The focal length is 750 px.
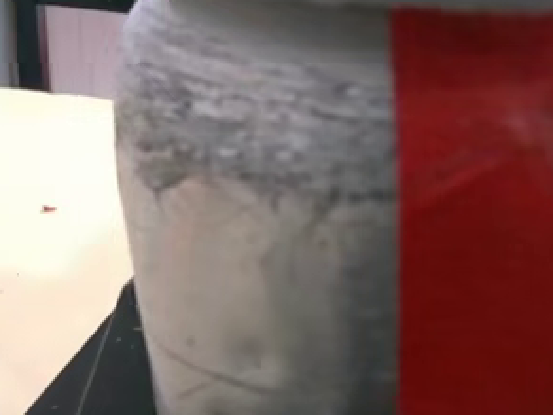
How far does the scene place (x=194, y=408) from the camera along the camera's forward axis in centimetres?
5.7

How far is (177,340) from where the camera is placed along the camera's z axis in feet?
0.184

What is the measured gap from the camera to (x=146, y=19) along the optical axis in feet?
0.203

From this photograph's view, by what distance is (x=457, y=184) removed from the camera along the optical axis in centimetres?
5.3

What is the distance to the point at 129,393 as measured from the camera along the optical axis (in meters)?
0.066

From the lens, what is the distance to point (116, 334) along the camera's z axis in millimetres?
74
